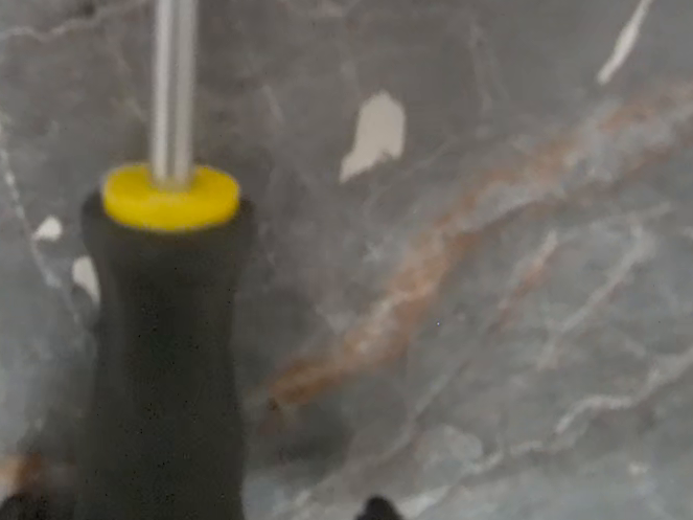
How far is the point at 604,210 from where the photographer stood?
4.00 inches

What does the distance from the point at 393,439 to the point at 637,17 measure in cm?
6.1

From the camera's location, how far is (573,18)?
87mm

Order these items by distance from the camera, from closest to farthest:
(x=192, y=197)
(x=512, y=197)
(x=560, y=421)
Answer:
(x=192, y=197) → (x=512, y=197) → (x=560, y=421)

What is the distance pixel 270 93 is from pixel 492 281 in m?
0.040

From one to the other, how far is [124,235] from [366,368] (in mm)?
42

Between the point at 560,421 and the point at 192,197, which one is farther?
the point at 560,421

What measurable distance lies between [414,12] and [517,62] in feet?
0.049

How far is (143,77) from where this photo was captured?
7.4 centimetres

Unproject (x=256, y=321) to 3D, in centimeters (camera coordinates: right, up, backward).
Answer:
(-1.2, -0.7, -9.3)

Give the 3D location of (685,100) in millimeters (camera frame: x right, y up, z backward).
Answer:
(42, 20, -97)

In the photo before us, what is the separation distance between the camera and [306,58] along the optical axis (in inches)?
3.10

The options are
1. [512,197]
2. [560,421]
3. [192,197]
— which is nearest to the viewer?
[192,197]

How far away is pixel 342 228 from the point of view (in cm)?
9.1

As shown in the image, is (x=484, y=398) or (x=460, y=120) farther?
(x=484, y=398)

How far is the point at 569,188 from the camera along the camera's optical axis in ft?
0.323

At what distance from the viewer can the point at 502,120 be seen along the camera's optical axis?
9.0 cm

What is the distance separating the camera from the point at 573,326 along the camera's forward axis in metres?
0.109

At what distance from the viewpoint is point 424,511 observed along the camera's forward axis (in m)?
0.117

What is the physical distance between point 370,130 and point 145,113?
0.089 ft

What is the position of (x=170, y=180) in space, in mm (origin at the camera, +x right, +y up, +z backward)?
(-20, 8, -76)

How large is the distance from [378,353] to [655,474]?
0.053m

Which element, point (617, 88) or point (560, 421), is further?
point (560, 421)
